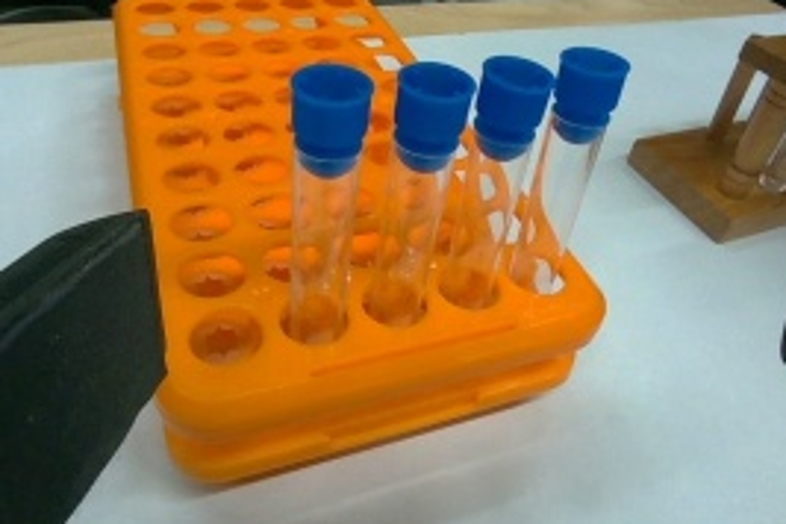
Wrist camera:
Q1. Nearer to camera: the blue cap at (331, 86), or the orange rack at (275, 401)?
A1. The blue cap.

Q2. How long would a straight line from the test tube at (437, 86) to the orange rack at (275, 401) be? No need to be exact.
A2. 3 in.

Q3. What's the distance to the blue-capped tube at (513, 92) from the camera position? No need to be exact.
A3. 5 in.

